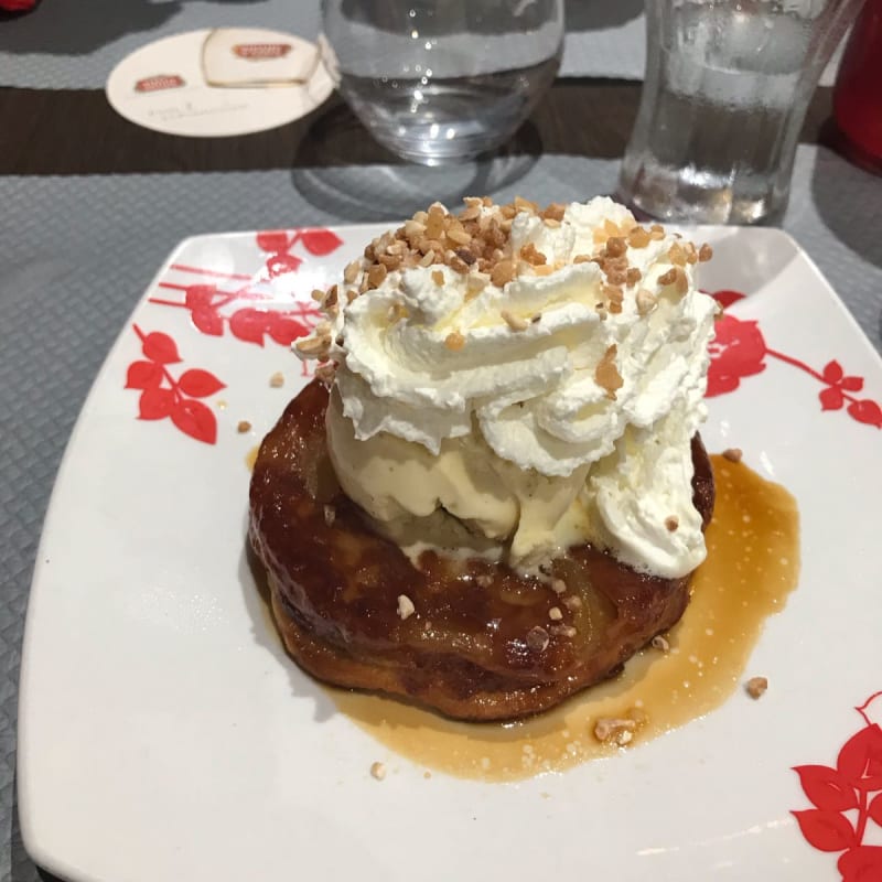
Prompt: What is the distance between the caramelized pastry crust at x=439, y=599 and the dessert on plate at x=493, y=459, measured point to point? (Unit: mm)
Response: About 38 millimeters, straight-line.

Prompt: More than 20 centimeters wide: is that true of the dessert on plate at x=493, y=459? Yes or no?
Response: No

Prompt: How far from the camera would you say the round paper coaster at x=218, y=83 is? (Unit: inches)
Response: The depth is 22.3 inches.

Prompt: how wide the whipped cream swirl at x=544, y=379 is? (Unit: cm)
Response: Maybe 9.0 centimeters.

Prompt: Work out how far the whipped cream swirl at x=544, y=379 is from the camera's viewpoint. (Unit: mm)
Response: 311 millimeters.

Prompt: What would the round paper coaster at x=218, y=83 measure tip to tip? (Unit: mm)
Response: It's about 93 millimeters long.

